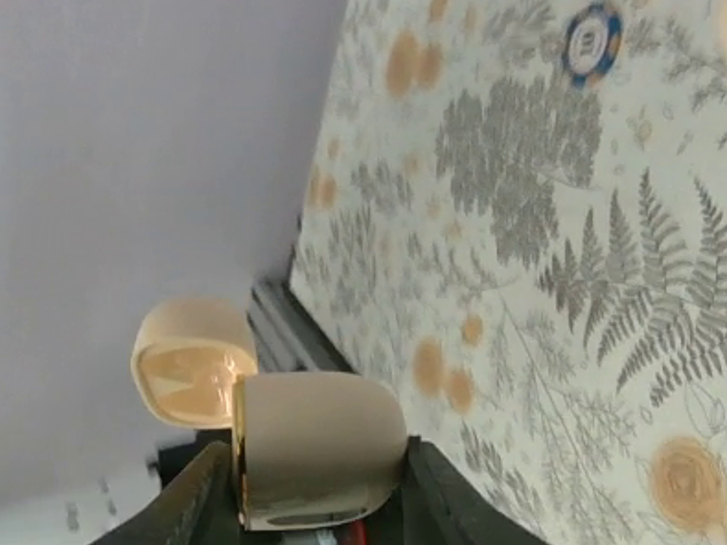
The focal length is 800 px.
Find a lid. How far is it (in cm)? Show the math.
Position in the image: (190, 361)
Endpoints: (194, 297), (194, 428)
Size in the image = 428 − 297 = 131 px
Physical size ≈ 2.5 cm
Distance from the camera = focal length × physical size / size in the image = 800 × 2.5 / 131 = 15.3 cm
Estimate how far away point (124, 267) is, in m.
0.796
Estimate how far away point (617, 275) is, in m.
0.377
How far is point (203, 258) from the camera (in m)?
0.819
